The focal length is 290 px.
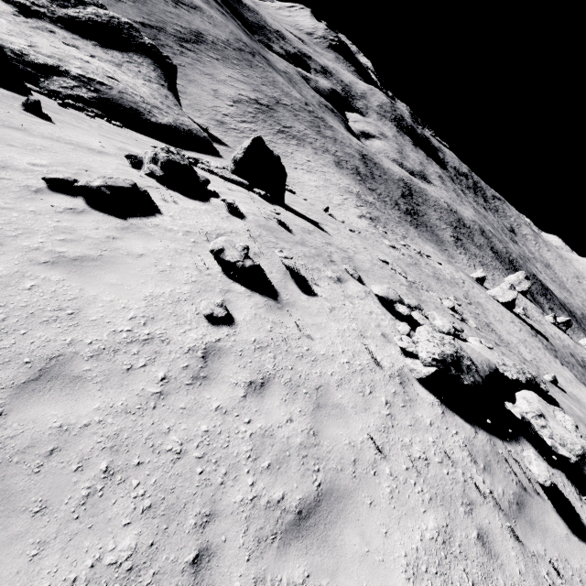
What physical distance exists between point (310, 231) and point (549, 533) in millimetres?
11517

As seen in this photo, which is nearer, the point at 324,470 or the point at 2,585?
the point at 2,585

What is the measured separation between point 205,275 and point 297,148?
48303 mm

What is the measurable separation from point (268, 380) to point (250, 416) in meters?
0.73

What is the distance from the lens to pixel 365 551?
157 inches

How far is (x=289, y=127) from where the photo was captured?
54.9 metres

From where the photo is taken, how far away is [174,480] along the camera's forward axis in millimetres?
3742

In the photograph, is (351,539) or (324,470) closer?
(351,539)

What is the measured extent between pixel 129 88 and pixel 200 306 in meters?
25.4

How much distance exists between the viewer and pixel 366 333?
742cm

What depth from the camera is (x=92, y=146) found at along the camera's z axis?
1037 cm

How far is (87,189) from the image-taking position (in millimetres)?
7199

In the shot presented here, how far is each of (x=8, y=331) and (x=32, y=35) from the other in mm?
29863

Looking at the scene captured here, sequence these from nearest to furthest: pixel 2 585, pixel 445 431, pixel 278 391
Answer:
pixel 2 585 < pixel 278 391 < pixel 445 431

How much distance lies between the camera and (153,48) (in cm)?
3186

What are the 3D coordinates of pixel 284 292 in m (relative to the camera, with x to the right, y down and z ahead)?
(-0.23, -0.01, 7.60)

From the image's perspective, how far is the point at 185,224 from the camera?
8156 millimetres

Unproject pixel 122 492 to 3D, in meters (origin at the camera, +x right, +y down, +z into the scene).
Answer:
(-2.02, 2.35, 3.46)

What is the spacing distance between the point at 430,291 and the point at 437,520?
1593cm

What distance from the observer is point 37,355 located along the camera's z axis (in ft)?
13.5

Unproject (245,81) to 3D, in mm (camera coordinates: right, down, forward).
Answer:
(-9385, -42003, 58312)

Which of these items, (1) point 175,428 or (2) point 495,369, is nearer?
(1) point 175,428

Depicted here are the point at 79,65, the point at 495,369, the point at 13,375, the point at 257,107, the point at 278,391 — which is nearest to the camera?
the point at 13,375
